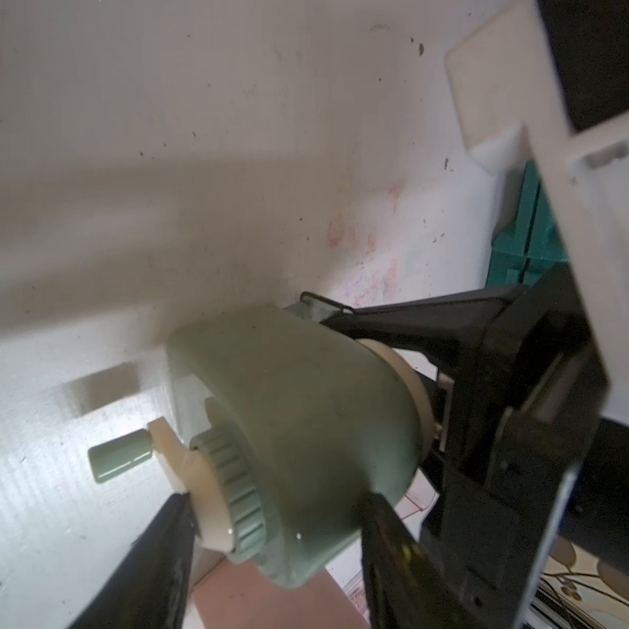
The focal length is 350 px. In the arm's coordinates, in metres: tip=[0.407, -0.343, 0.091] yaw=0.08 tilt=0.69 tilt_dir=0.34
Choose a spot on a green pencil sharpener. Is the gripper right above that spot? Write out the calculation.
Green pencil sharpener: pixel (292, 437)
Where the gripper would land: (277, 512)
Offset right in the picture ≈ 0.004 m
Offset up in the picture ≈ 0.022 m
Picture right, in the arm's axes = (cos(yaw), sin(yaw)) = (cos(0.08), sin(0.08)) = (0.997, 0.080)
Picture up, in the arm's axes = (-sin(yaw), cos(yaw)) = (-0.080, 0.997)
Move = offset right · picture right + offset up · picture up = 0.004 · (0.997, 0.080) + 0.022 · (-0.080, 0.997) = (0.002, 0.022) m
Goal = tip + move = (0.407, -0.343) + (0.002, 0.022) = (0.409, -0.321) m
Length of the move = √(0.002² + 0.022²) = 0.022 m
Lined up (within 0.02 m)? 0.022 ≥ 0.02, so no
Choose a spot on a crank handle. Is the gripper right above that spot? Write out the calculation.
Crank handle: pixel (118, 453)
Where the gripper would land: (277, 512)
Offset right in the picture ≈ -0.027 m
Offset up in the picture ≈ 0.001 m
Picture right, in the arm's axes = (cos(yaw), sin(yaw)) = (cos(0.08), sin(0.08)) = (0.997, 0.080)
Picture up, in the arm's axes = (-sin(yaw), cos(yaw)) = (-0.080, 0.997)
Move = offset right · picture right + offset up · picture up = -0.027 · (0.997, 0.080) + 0.001 · (-0.080, 0.997) = (-0.027, -0.001) m
Goal = tip + move = (0.407, -0.343) + (-0.027, -0.001) = (0.380, -0.344) m
Length of the move = √((-0.027)² + (-0.001)²) = 0.027 m
Lined up (within 0.02 m)? 0.027 ≥ 0.02, so no
